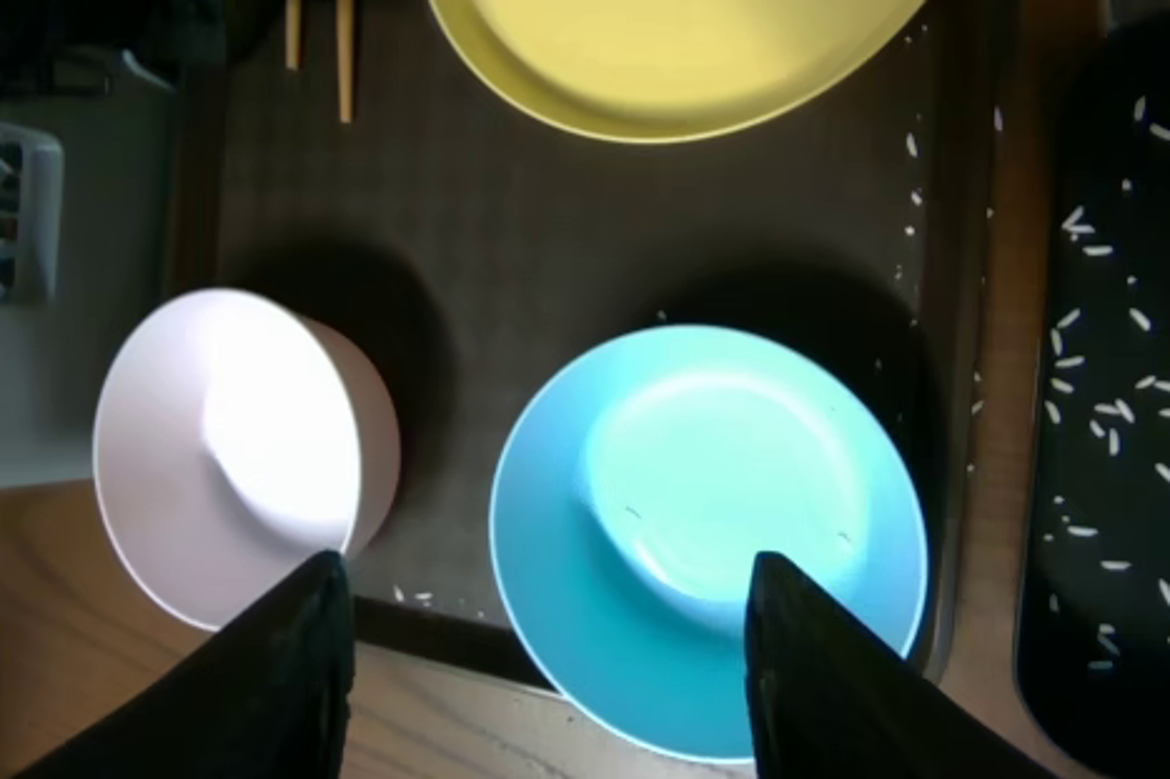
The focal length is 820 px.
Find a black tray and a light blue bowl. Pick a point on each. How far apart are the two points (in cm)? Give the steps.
Black tray: pixel (482, 239), depth ≈ 29.8 cm
Light blue bowl: pixel (700, 454), depth ≈ 26.6 cm
Difference in the image plane ≈ 10.4 cm
Depth difference = 29.8 − 26.6 = 3.2 cm
Straight-line distance = √(difference in the image plane² + depth difference²) = √(10.4² + 3.2²) = 10.9 cm
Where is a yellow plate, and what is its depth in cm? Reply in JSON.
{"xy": [660, 3], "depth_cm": 27.4}
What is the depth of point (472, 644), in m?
0.297
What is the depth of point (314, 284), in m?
0.325
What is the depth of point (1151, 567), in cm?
22.3
